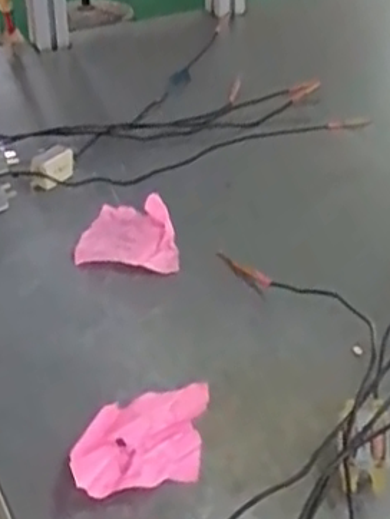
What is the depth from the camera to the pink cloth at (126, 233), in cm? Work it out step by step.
Edges: (73, 252), (178, 252)
True size across the line of sight: about 8.4 cm
Size in pixels = 178 - 73 = 105 px
Focal length: about 800 px
Depth = focal length * true size / size in pixels = 800 * 8.4 / 105 = 64.0 cm
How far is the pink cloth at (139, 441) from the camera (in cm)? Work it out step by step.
Edges: (69, 458), (200, 434)
True size across the line of sight: about 7.7 cm
Size in pixels = sqrt((200 - 69)^2 + (458 - 434)^2) = 133 px
Depth = focal length * true size / size in pixels = 800 * 7.7 / 133 = 46.3 cm
